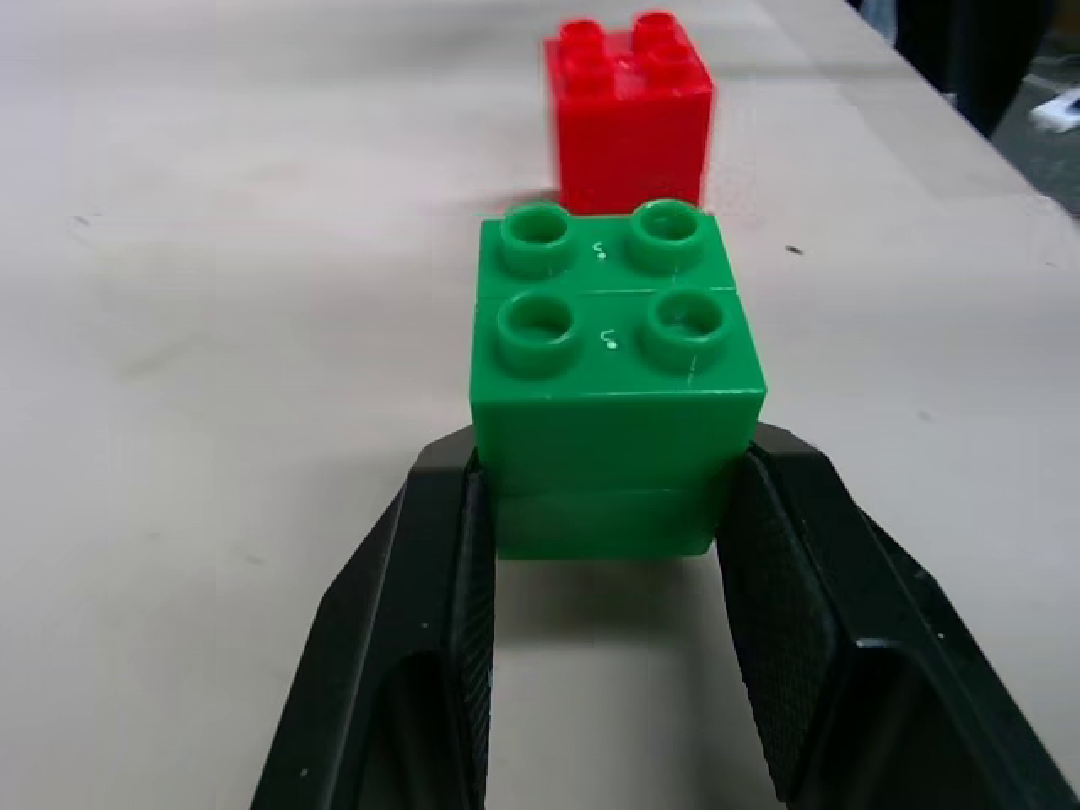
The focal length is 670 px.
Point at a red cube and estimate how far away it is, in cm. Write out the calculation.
Pixel: (631, 91)
Edges: (555, 121), (711, 104)
Size in pixels = √((711 − 555)² + (121 − 104)²) = 157 px
Physical size ≈ 3.0 cm
Distance = focal length × physical size ÷ size in pixels = 670 × 3.0 ÷ 157 = 12.8 cm
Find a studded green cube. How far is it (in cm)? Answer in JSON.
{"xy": [616, 392], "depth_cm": 7.4}
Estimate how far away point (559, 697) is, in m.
0.091
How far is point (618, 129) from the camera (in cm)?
13.0
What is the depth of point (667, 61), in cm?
13.0
